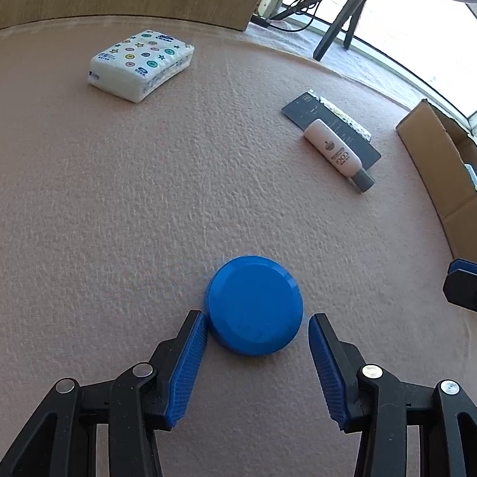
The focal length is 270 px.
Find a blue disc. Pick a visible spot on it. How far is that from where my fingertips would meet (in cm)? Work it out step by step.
Where the fingertips would meet: pixel (257, 317), depth ~ 13.1 cm
Blue disc: pixel (253, 298), depth ~ 12.1 cm
Ahead = object depth - fingertip depth = 12.1 - 13.1 = -1.0 cm
Right of the fingertips ~ -0.2 cm
Down from the fingertips ~ -1.1 cm
Distance = sqrt(ahead**2 + right**2 + down**2) = sqrt((-1.0)**2 + (-0.2)**2 + (-1.1)**2) = 1.5 cm
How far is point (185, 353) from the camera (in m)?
0.087
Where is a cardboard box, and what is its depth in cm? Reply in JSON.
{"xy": [438, 144], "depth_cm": 25.9}
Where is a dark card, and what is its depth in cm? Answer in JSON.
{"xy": [307, 108], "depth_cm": 23.2}
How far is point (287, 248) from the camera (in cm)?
16.4
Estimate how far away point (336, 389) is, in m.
0.074
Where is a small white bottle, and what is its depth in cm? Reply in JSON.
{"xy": [319, 134], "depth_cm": 20.5}
